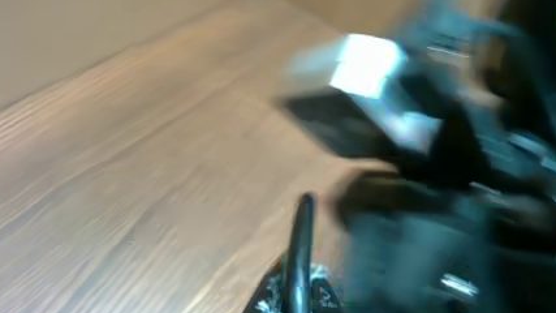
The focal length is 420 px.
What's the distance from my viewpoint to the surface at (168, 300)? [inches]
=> About 18.3 in.
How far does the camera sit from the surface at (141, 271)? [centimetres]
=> About 48.1 cm from the camera.
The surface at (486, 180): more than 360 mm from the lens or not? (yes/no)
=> no
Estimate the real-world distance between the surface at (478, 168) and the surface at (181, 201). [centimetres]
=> Just about 45.2 cm.
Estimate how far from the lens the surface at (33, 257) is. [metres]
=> Close to 0.467 m.
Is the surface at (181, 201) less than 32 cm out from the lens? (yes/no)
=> no
